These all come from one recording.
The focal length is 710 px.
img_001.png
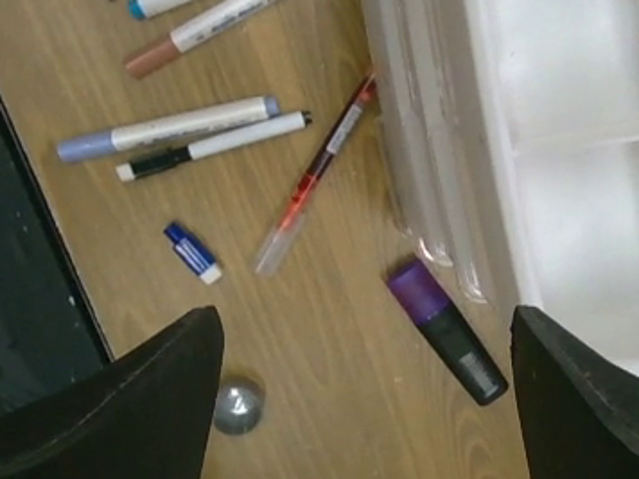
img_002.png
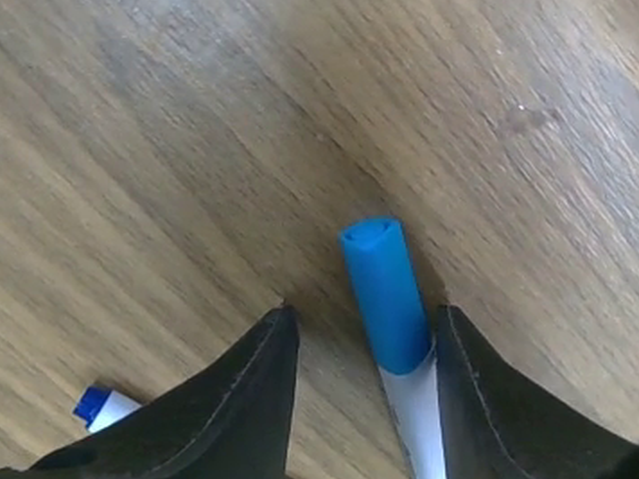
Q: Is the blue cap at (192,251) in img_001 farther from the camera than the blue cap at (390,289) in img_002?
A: Yes
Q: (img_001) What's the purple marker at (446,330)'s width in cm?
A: 2.6
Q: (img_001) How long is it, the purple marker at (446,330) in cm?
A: 10.9
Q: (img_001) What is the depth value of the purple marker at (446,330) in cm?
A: 42.9
